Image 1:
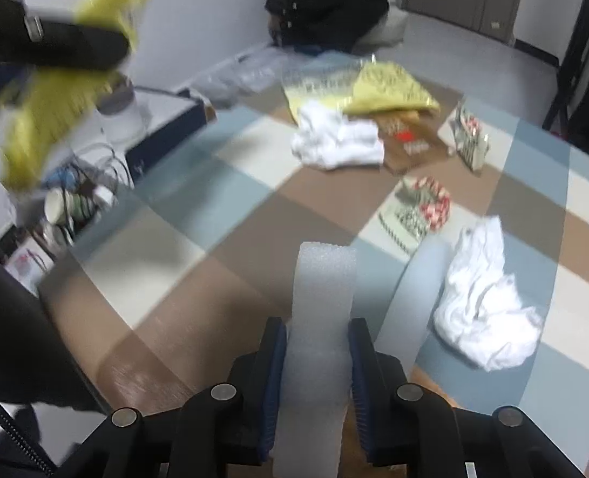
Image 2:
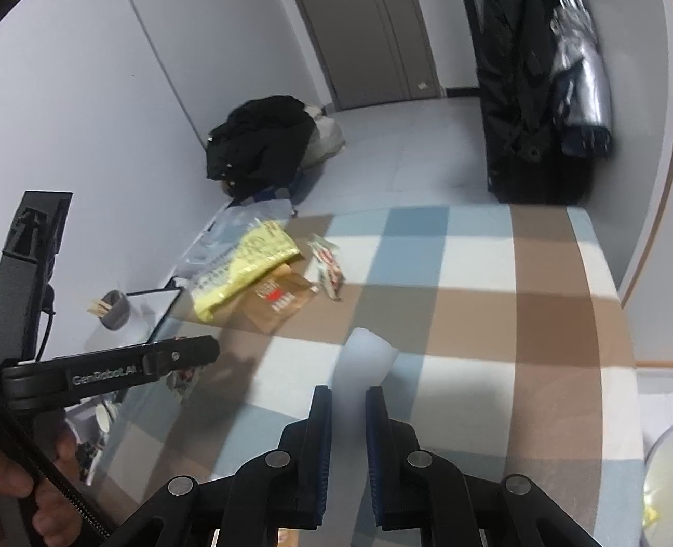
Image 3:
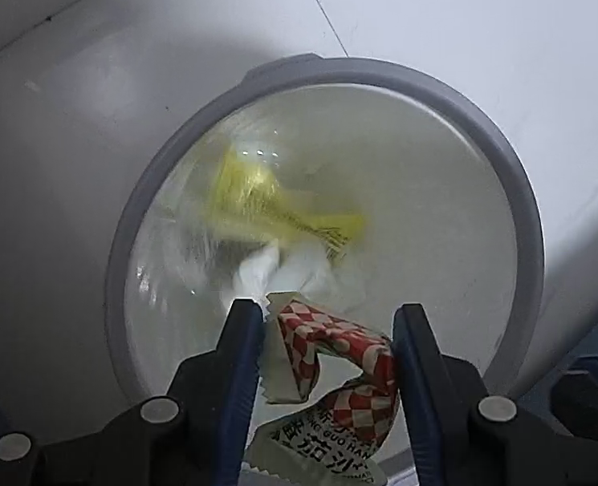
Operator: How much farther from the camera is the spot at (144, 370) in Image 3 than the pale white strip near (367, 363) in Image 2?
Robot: 2.5 inches.
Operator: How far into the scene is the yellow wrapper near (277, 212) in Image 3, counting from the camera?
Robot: About 13.5 inches.
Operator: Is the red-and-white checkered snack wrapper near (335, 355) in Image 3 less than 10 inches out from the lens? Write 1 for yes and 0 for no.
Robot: 1
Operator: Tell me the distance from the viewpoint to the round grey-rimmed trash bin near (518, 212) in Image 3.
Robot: About 8.8 inches.
